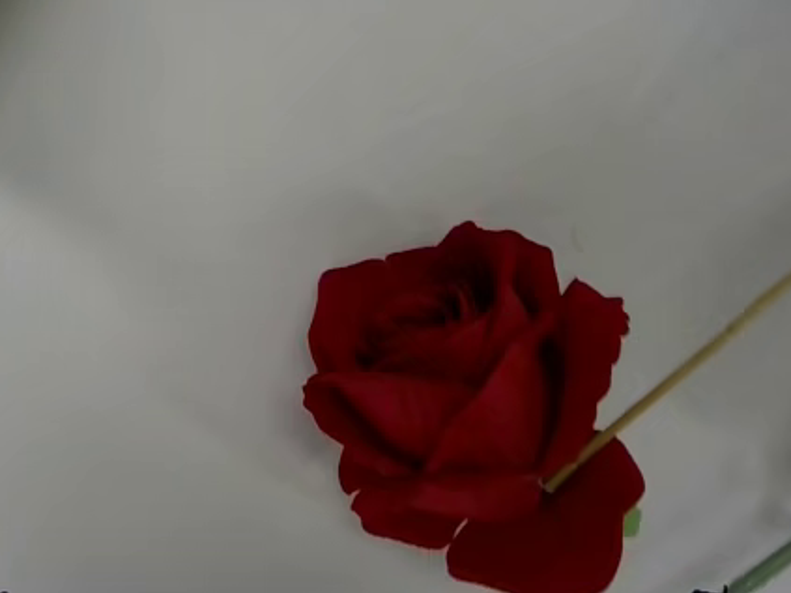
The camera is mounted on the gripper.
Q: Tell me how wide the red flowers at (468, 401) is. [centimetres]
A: 7
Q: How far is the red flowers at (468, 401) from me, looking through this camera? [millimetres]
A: 155
